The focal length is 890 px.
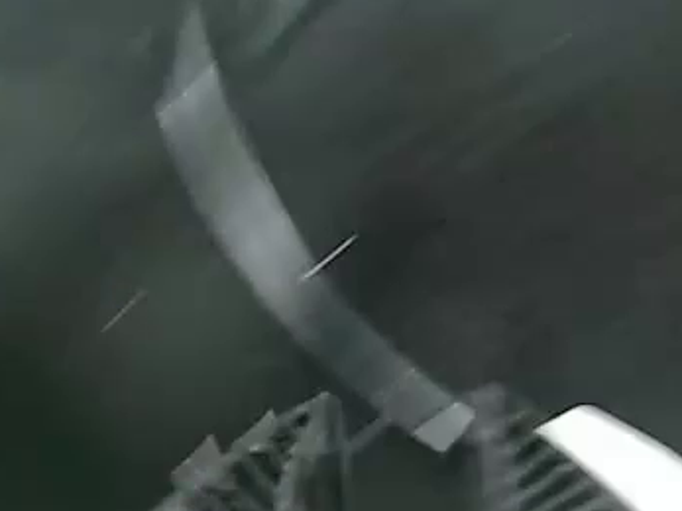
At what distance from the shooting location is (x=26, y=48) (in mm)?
218

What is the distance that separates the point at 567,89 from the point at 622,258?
0.044 meters

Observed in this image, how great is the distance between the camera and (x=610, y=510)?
0.320 ft

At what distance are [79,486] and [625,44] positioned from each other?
156mm

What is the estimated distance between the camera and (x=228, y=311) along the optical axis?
191 millimetres

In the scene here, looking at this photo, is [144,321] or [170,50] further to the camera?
[170,50]

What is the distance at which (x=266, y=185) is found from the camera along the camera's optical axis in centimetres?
20.2

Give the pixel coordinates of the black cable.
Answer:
(260,250)

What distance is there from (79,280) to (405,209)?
7.2cm

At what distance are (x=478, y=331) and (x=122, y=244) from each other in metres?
0.079

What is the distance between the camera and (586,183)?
0.198 metres

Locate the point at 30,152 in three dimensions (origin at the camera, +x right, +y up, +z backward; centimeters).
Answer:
(-6.9, 2.3, -20.8)

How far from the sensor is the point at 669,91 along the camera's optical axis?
0.676 feet

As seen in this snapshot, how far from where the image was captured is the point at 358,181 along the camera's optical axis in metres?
0.201

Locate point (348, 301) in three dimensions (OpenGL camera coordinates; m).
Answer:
(0.002, -0.010, -0.190)

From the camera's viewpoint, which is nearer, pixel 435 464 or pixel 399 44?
pixel 435 464

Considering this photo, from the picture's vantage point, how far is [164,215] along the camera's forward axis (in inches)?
7.88

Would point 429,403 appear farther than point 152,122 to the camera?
No
